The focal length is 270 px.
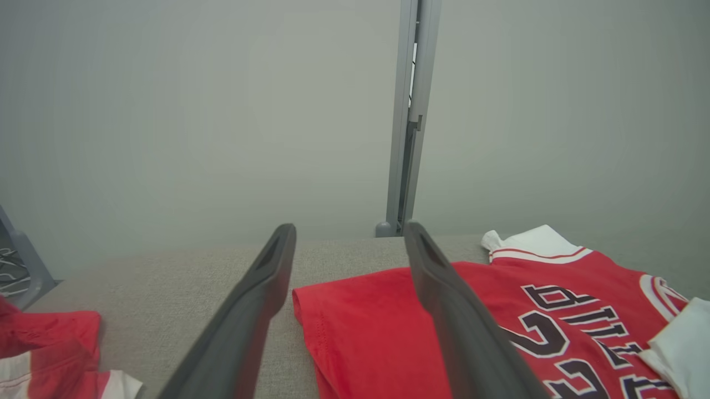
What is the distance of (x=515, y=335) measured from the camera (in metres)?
0.232

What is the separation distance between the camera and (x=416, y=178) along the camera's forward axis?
665 millimetres

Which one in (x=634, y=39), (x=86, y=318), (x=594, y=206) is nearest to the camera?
(x=86, y=318)

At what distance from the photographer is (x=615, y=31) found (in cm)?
52.4

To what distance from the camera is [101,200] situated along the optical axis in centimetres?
61.9

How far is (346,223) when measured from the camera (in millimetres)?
695

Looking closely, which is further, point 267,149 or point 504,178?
point 504,178

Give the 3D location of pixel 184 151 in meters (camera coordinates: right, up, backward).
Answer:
(-0.370, 0.134, -0.584)

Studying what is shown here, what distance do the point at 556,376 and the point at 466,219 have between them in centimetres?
55.6

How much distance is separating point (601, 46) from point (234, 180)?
0.842 metres

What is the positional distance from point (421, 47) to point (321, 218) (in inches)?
17.08

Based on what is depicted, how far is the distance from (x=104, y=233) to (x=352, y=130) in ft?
2.189

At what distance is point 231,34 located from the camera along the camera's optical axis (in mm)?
492

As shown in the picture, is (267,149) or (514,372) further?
(267,149)

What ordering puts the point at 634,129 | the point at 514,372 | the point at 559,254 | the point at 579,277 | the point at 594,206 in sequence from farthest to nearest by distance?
the point at 594,206 → the point at 634,129 → the point at 559,254 → the point at 579,277 → the point at 514,372

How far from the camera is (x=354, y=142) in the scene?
1.975ft

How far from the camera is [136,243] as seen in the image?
678 mm

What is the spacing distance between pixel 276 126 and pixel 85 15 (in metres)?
0.384

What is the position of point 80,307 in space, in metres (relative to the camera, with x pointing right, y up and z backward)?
(-0.299, -0.103, -0.281)

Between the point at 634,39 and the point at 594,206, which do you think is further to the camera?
the point at 594,206

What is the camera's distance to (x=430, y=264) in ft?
0.274

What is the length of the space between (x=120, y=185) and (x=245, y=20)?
46.2 cm

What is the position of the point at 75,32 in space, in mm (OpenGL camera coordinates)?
(-516, 333, -462)
